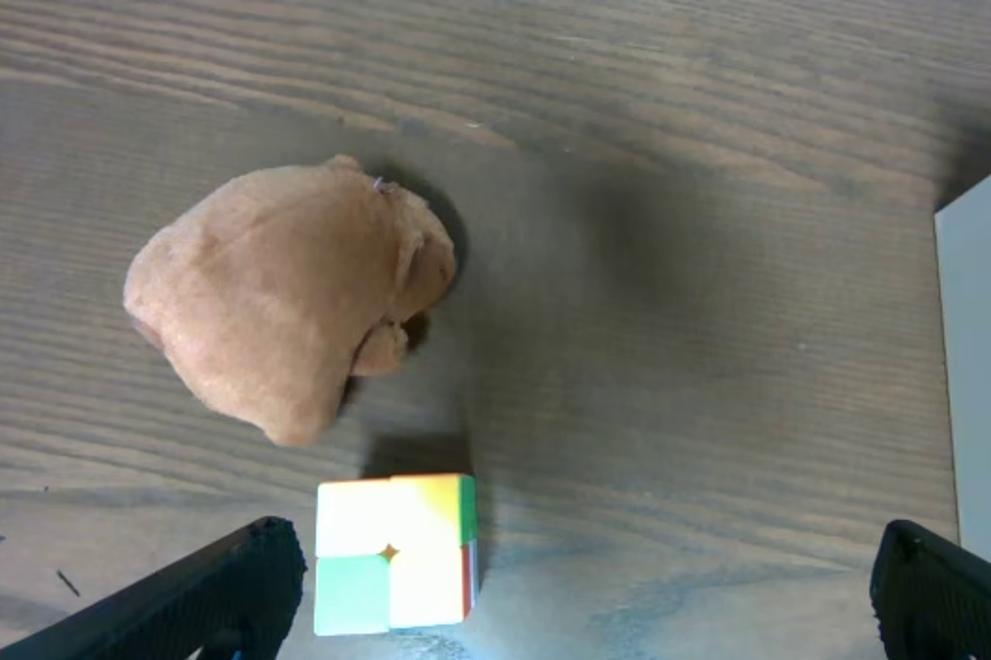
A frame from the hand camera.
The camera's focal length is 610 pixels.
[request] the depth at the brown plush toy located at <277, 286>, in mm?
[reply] 194
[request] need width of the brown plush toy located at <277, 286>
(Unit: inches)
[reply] 3.9
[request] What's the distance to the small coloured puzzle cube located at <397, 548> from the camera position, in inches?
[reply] 8.1
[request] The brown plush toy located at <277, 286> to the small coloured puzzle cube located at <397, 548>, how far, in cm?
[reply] 9.5
